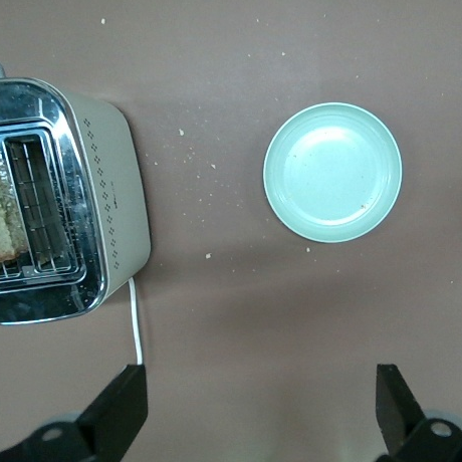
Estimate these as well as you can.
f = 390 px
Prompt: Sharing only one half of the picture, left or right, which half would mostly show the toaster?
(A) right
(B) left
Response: (B)

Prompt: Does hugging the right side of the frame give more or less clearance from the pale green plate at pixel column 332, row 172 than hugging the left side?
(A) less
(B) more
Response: (A)

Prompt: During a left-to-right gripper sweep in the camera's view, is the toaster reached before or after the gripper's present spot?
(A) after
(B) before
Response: (B)

